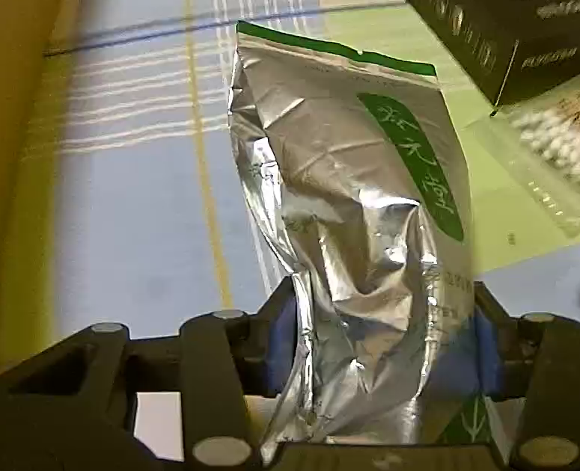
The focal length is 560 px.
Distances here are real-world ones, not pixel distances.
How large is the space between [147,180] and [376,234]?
140 mm

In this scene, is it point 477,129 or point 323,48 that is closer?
point 323,48

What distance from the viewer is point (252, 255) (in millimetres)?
224

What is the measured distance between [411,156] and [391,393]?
0.062m

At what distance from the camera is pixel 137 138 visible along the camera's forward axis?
0.255 m

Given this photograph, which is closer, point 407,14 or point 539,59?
point 539,59

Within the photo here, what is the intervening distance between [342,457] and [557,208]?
204mm

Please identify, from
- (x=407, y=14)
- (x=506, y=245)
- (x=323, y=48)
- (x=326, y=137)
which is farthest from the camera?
(x=407, y=14)

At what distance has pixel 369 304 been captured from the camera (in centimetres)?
12.8

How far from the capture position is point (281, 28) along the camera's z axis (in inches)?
11.49

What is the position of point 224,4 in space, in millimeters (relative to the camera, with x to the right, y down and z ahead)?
(-41, -131, 302)

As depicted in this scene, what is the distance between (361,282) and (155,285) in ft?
0.366

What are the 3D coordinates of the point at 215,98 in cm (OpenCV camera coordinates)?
(-3.7, -6.6, 26.7)

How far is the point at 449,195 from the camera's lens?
0.460ft

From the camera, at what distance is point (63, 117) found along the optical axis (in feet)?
0.859

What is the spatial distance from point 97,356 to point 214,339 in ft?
0.069

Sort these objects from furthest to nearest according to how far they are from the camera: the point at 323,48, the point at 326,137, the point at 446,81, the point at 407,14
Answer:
the point at 407,14 > the point at 446,81 > the point at 323,48 > the point at 326,137

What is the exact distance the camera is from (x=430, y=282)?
0.406 ft

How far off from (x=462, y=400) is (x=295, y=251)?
0.055 metres

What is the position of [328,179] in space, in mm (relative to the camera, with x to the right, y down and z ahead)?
(10, -14, 141)

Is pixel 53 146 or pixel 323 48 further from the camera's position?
pixel 53 146

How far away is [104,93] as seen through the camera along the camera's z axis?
270 millimetres

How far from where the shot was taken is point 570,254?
219 mm
